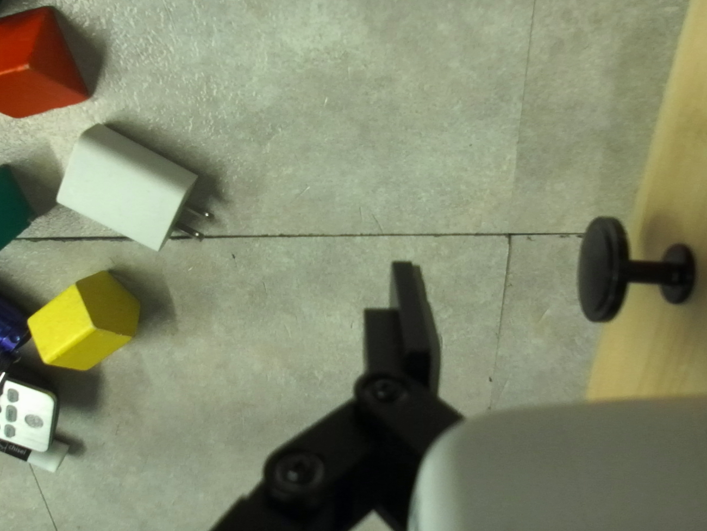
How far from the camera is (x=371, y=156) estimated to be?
0.919ft

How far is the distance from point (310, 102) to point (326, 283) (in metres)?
0.097

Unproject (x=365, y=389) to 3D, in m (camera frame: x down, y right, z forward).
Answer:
(0.023, 0.002, 0.106)

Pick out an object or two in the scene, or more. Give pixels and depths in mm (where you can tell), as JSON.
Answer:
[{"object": "black handle", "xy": [602, 269]}, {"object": "white plug", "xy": [125, 183], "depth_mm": 266}]

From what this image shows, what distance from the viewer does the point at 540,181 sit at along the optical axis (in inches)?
11.16

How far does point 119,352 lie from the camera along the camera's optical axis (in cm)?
34.3

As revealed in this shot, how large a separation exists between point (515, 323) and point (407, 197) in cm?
9.7

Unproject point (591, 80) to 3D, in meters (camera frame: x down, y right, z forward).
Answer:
(-0.082, 0.106, 0.260)

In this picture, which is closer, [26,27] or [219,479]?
[26,27]

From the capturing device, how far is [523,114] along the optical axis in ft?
0.880

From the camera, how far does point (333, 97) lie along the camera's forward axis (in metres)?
0.268

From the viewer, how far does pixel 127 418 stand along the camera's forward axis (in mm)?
368

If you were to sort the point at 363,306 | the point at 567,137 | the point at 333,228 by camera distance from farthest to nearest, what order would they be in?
the point at 363,306 → the point at 333,228 → the point at 567,137

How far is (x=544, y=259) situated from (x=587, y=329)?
0.053 m

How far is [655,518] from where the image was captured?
0.066 meters

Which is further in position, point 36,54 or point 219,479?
point 219,479

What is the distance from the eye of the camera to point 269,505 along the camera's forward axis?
0.093m

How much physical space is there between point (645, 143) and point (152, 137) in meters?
0.233
